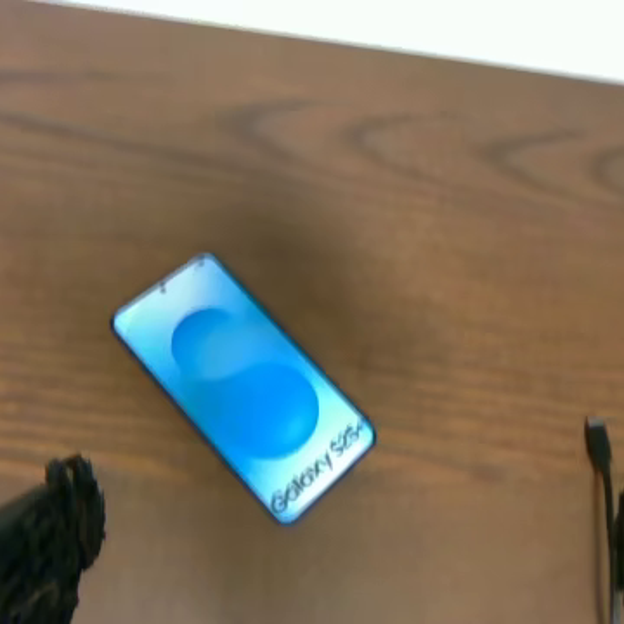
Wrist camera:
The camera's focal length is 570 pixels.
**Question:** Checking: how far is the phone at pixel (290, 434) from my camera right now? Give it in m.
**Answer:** Maybe 0.319 meters.

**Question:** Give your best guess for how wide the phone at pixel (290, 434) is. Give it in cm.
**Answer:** About 7.2 centimeters, judging by the image.

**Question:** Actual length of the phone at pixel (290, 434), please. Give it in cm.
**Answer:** Looks like 15.8 centimeters.

